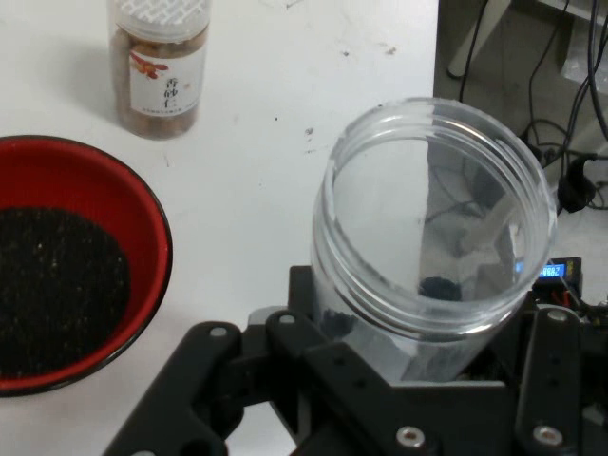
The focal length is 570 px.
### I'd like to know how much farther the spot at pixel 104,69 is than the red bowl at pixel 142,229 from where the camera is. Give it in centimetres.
10.1 cm

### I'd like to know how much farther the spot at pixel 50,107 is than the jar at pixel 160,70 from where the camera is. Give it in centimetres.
5.8 cm

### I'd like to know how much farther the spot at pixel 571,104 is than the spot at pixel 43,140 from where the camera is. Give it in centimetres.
105.0 cm

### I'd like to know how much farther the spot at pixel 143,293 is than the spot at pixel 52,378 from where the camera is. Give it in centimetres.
4.7 cm

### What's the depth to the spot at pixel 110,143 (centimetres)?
42.8 cm

